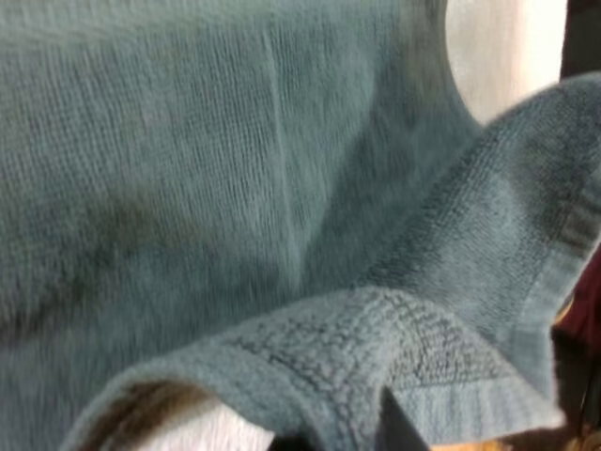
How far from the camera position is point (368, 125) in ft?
0.588

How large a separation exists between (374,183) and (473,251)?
0.045 metres

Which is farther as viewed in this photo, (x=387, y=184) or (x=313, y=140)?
(x=387, y=184)

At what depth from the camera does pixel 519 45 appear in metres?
0.414

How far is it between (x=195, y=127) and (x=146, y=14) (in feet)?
0.174

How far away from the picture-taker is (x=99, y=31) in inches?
5.76

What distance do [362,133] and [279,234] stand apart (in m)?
0.047

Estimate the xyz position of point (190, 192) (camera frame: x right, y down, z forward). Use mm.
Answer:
(-26, -9, 123)

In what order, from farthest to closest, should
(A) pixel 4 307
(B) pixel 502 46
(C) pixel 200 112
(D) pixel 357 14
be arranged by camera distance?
(B) pixel 502 46 > (D) pixel 357 14 > (C) pixel 200 112 > (A) pixel 4 307

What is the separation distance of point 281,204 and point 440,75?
19.4cm

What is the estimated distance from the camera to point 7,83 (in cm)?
13.0

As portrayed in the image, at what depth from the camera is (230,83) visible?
14.4 cm

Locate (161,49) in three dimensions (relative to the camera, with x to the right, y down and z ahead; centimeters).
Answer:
(-4.2, -5.2, 15.9)

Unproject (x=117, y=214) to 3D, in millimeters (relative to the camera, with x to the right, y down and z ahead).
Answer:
(-37, -4, 109)

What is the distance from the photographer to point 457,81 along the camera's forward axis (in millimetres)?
331

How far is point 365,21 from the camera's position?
0.790 ft

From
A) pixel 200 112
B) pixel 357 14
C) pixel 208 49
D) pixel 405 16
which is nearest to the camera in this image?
pixel 200 112

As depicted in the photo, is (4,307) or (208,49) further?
(208,49)

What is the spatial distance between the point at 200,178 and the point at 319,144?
0.155ft

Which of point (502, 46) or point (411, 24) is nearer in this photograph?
point (411, 24)

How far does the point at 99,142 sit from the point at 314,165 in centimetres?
6.9

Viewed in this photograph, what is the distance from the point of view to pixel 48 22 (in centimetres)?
13.6

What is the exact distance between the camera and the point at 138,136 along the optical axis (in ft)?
0.364
